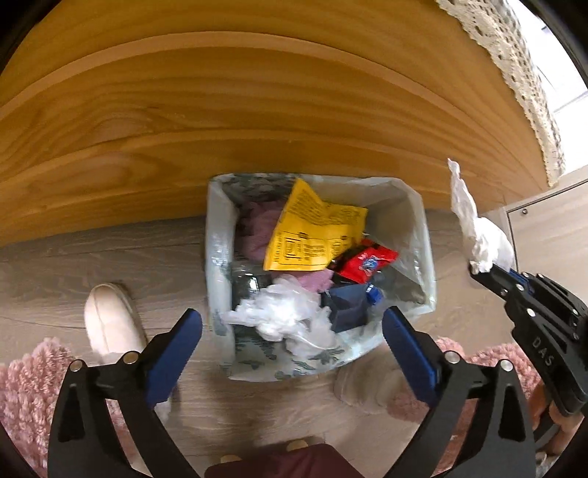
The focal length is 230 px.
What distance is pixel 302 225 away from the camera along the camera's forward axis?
221 mm

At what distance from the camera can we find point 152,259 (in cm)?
33.8

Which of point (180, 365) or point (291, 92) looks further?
point (291, 92)

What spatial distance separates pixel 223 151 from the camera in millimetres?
164

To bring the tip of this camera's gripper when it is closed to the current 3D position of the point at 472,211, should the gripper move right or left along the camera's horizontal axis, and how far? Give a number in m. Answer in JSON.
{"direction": "right", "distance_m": 0.119}

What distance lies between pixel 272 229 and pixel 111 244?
12.59 inches

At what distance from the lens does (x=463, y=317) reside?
1.818 ft

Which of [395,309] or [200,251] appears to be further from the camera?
[200,251]

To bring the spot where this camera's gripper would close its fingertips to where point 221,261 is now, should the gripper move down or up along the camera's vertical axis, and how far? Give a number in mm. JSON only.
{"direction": "up", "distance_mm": 22}

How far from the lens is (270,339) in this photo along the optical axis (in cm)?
20.5

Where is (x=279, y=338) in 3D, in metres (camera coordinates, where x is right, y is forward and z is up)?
(-0.011, 0.203, -0.086)

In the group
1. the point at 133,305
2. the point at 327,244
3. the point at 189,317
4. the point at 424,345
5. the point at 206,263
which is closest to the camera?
the point at 424,345

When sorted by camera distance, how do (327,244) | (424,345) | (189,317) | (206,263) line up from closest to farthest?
(424,345)
(189,317)
(206,263)
(327,244)

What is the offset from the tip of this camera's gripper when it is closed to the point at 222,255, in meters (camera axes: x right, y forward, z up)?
(-0.061, 0.064, 0.028)

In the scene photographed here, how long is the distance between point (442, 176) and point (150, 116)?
339 mm

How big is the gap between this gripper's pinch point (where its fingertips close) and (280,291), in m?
0.080

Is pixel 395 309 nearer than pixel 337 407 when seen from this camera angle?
Yes

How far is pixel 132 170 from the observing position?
0.153m

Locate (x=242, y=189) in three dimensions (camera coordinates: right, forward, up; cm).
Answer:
(-5.0, 22.6, 6.0)

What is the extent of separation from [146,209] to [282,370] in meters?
0.245

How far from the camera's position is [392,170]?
0.773 ft

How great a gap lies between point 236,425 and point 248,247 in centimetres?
34.9

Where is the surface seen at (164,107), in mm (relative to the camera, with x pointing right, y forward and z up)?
(-75, 100, 83)

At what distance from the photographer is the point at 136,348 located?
25.7 centimetres

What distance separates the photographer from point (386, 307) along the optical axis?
31.7 cm

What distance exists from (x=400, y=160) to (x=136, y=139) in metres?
0.244

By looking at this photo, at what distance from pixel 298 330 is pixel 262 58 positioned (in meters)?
0.213
